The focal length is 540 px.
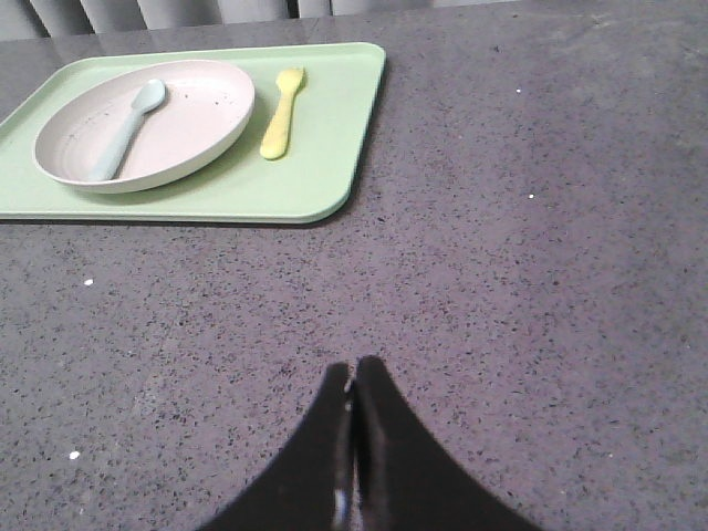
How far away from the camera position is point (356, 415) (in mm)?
90

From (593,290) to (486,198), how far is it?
0.10m

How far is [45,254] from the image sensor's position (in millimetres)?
415

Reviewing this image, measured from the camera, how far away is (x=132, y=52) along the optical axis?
0.66m

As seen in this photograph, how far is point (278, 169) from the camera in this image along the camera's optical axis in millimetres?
445

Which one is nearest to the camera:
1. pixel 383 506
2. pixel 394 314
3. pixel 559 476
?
pixel 383 506

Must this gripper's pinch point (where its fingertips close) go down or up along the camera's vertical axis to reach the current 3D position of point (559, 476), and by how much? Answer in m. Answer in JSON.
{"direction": "down", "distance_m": 0.070}

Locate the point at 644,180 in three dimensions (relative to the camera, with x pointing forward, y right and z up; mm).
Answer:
(378, 202, 49)

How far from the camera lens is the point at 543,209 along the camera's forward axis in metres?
0.37

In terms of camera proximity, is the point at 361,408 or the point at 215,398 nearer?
the point at 361,408

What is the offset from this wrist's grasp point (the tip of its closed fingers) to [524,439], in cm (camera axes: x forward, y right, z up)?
(14.9, 8.1, -5.8)

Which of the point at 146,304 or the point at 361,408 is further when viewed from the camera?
the point at 146,304

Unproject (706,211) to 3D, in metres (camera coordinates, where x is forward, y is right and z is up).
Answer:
(0.350, 0.226, 0.026)

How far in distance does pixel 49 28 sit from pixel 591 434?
80.8 cm

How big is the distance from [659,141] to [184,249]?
1.174ft

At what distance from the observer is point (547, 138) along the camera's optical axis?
427 mm

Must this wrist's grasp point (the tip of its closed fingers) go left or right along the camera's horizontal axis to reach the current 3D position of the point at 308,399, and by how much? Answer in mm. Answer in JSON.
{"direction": "left", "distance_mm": 26}

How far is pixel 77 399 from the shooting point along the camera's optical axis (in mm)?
319

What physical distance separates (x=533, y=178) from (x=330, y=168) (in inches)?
6.09

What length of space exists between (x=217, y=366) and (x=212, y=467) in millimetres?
61

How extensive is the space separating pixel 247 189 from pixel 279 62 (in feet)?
0.69

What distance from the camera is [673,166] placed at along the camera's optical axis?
1.258 feet

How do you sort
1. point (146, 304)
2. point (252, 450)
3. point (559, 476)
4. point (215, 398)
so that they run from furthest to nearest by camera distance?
point (146, 304)
point (215, 398)
point (252, 450)
point (559, 476)

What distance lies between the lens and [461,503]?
6.5cm

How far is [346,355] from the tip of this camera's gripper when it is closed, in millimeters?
199

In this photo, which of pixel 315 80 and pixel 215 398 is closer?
pixel 215 398

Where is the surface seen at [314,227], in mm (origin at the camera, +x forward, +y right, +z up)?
(395, -26, 18)
